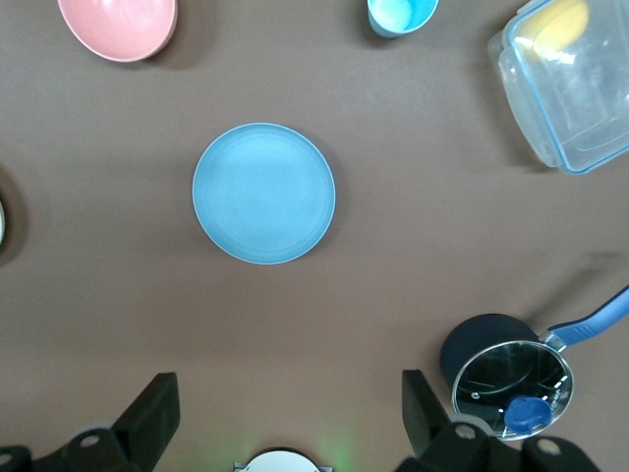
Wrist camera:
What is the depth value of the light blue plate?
21.6 inches
